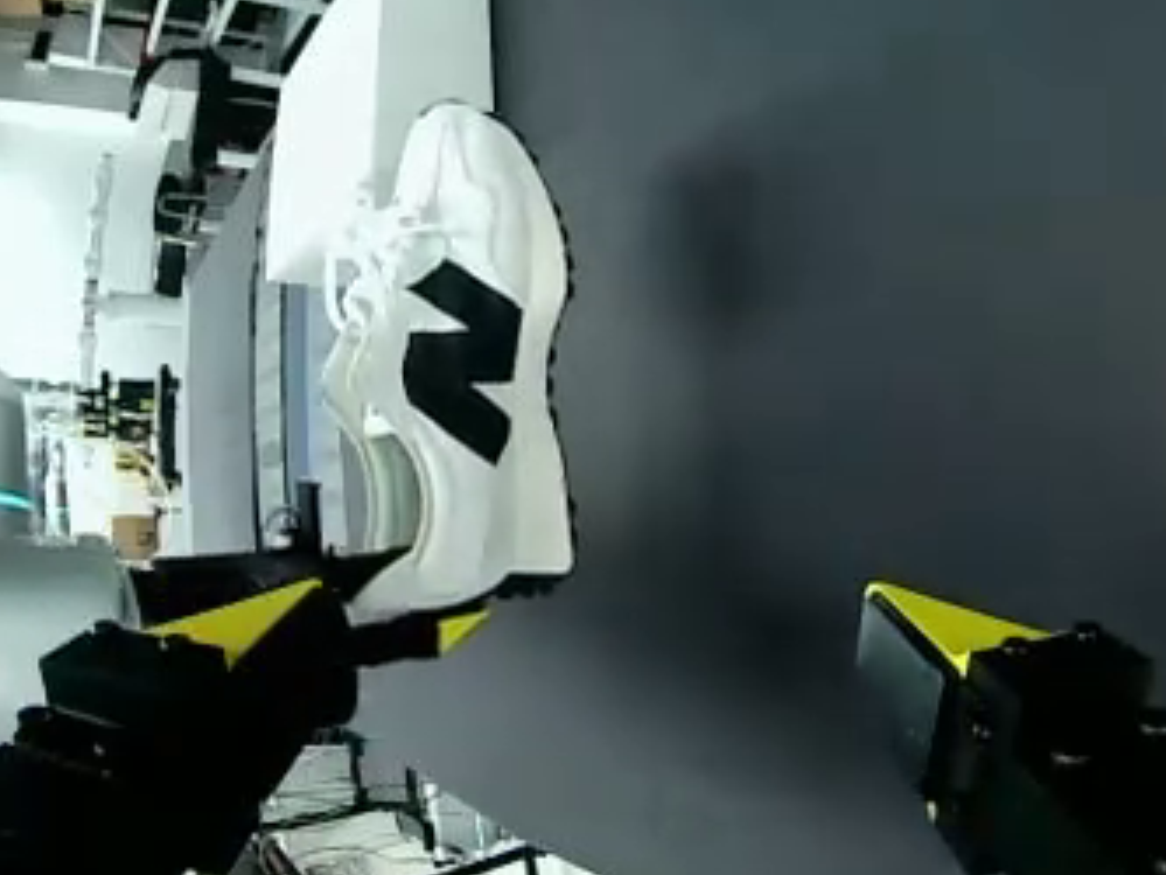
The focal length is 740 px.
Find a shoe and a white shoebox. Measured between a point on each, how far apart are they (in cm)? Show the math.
Shoe: pixel (449, 292), depth ≈ 38.0 cm
White shoebox: pixel (400, 43), depth ≈ 68.1 cm
Gap in the image plane ≈ 29.3 cm
Depth gap = 68.1 - 38.0 = 30.1 cm
Straight-line distance = √(gap in the image plane² + depth gap²) = √(29.3² + 30.1²) = 42.0 cm
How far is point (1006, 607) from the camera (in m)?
0.323
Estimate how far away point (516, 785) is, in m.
0.654
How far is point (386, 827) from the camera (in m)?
2.182
